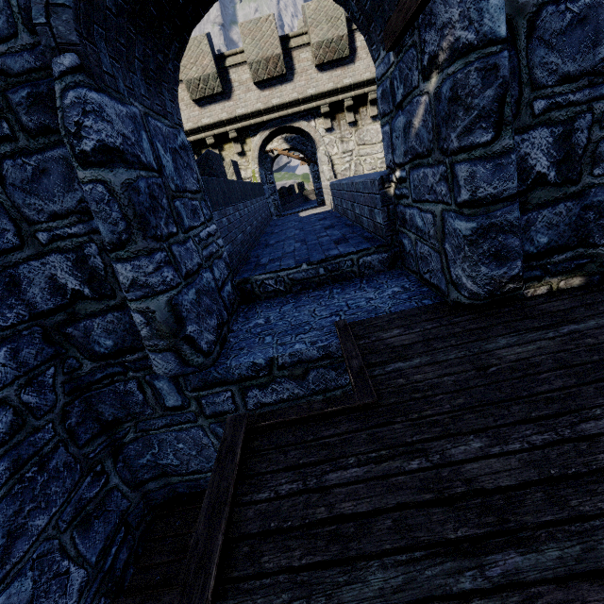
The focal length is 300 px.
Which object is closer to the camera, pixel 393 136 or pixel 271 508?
pixel 271 508

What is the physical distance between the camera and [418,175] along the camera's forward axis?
11.5 ft

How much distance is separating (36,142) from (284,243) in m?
5.12

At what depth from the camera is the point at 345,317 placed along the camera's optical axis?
3861mm

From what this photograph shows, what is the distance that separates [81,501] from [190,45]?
1415 cm

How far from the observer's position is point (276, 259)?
598cm

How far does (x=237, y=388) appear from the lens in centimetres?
356

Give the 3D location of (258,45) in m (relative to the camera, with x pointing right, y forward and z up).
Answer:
(-1.63, 11.20, 9.50)

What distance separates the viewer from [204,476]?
405cm

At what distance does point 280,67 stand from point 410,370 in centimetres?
1327

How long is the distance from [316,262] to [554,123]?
3196mm

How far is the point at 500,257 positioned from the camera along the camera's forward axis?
282 centimetres

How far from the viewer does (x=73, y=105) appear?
7.62 ft

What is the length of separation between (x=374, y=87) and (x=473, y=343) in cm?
1324

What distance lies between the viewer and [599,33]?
242cm

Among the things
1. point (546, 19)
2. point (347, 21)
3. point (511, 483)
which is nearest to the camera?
point (511, 483)

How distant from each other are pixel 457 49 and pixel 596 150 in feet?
5.30

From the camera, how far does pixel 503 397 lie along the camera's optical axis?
207 cm

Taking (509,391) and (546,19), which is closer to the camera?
(509,391)

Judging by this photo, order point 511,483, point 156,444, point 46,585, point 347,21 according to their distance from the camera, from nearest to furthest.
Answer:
point 511,483 < point 46,585 < point 156,444 < point 347,21

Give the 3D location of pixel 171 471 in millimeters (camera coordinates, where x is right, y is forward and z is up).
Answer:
(-1735, 4008, -2248)

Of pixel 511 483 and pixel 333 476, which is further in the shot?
pixel 333 476

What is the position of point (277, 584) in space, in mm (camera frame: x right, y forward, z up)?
(-112, 1400, -1311)
